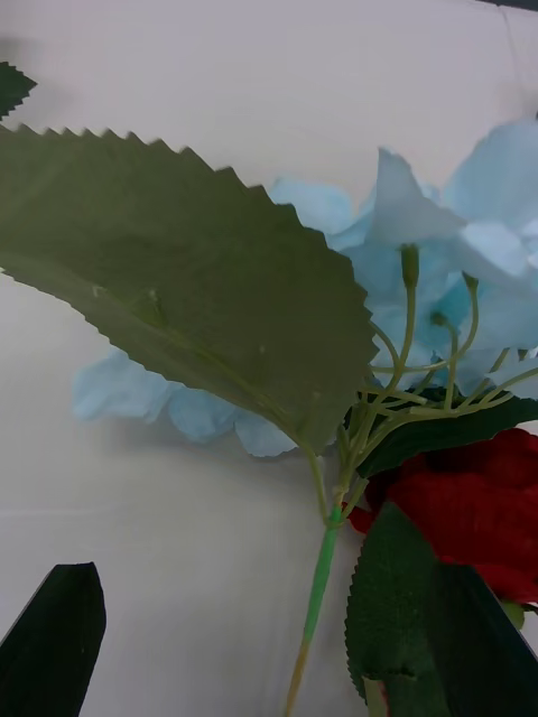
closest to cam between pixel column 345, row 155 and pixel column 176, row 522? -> pixel column 176, row 522
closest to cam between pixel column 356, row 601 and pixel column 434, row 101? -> pixel column 356, row 601
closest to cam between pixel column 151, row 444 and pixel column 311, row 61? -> pixel column 151, row 444
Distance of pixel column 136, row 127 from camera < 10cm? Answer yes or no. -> no
